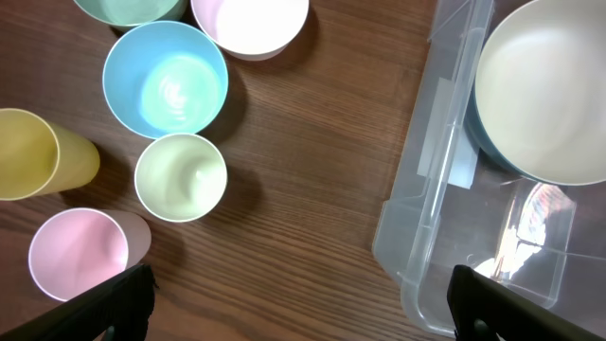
Input: how far and which way, in camera directions (left/right, up/down, forward/back), is the container at <472, 216> from the cup at <91, 242>?
Output: Right by 42.1 cm, then up by 1.8 cm, then forward by 5.8 cm.
Input: Is it necessary for the small bowl at <165, 70> to move right to become aligned with the motionless gripper?
Output: Yes.
